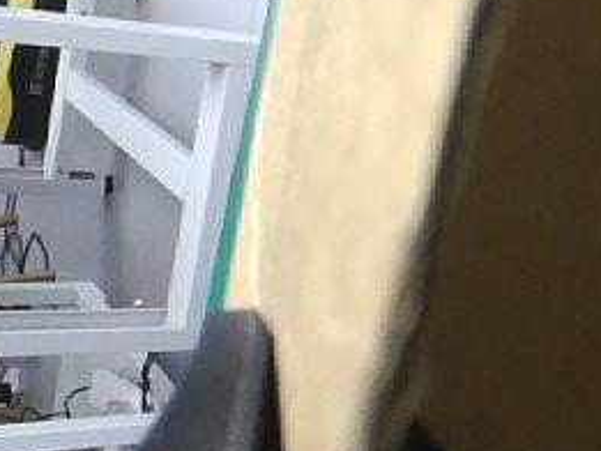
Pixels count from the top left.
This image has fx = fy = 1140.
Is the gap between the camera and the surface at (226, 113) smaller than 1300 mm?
no
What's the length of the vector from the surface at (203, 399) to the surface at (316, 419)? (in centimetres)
1.0 cm
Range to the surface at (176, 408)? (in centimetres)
9.6 cm
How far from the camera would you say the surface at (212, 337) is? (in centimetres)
11.0 cm
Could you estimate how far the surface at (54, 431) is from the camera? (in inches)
88.4 in
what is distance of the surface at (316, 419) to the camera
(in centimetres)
9.4 cm
